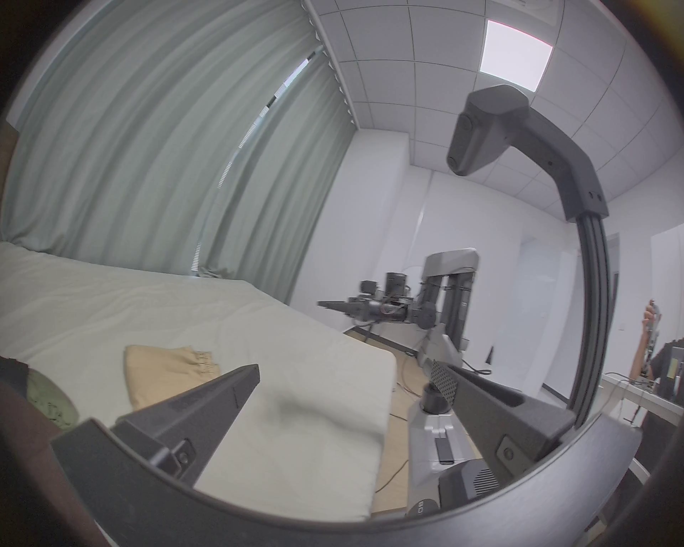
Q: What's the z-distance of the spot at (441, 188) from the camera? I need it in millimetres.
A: 2686
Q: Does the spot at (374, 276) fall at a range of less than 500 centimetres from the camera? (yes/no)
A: Yes.
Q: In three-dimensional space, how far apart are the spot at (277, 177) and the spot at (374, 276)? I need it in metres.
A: 1.859
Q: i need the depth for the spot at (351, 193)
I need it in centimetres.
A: 230.6
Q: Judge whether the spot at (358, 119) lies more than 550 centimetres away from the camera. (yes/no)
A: No.
